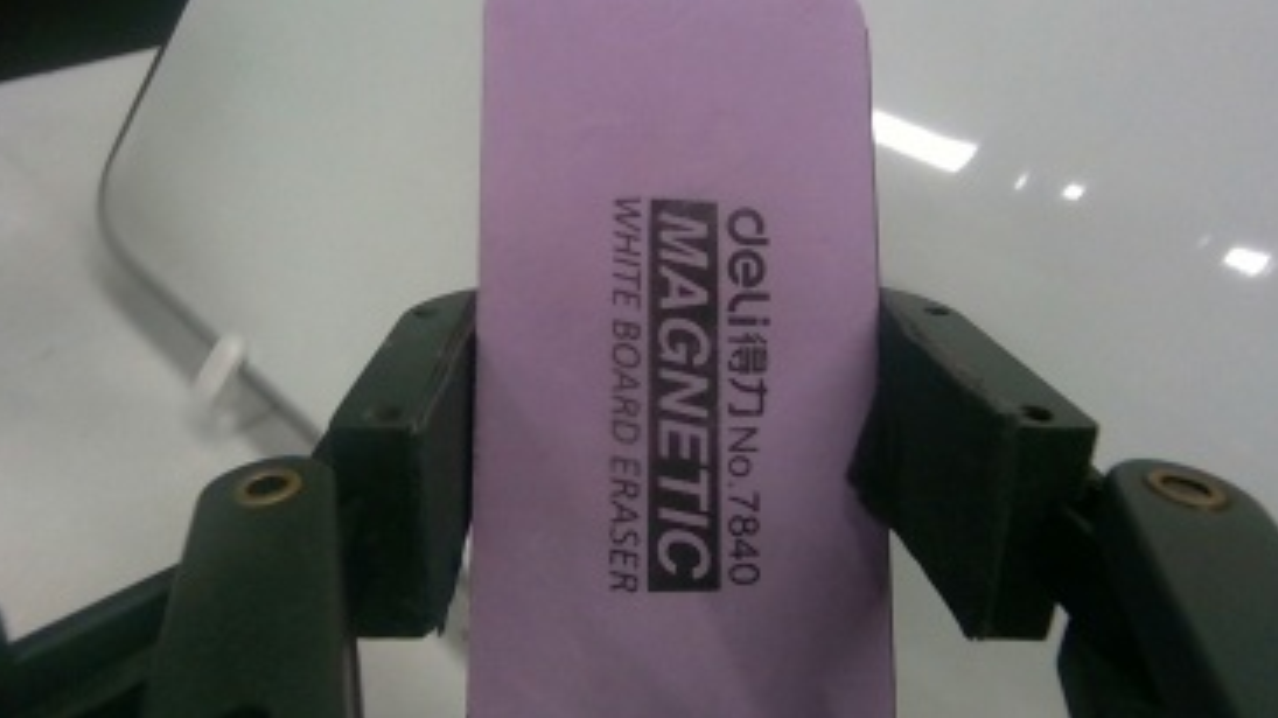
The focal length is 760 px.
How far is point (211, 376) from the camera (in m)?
0.250
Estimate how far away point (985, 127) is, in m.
0.169
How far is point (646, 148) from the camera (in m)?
0.087
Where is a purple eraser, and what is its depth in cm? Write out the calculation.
Pixel: (681, 548)
Edge pixels: (481, 339), (873, 339)
Apparent span = 873 - 481 = 392 px
Real span ≈ 4.4 cm
Distance from the camera = focal length · real span / apparent span = 760 · 4.4 / 392 = 8.5 cm
